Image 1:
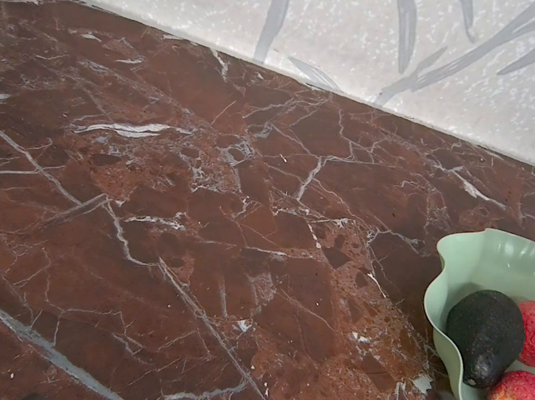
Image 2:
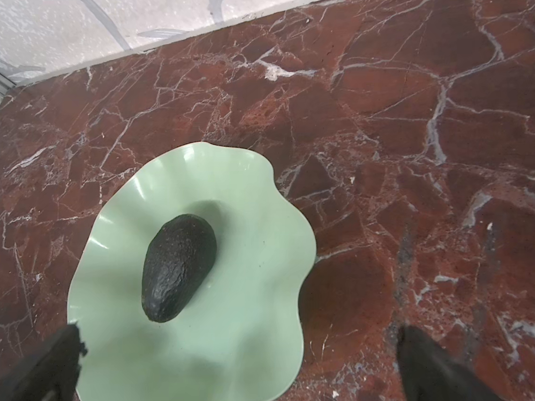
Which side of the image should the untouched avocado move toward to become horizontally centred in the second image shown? Right
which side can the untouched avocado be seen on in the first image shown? Right
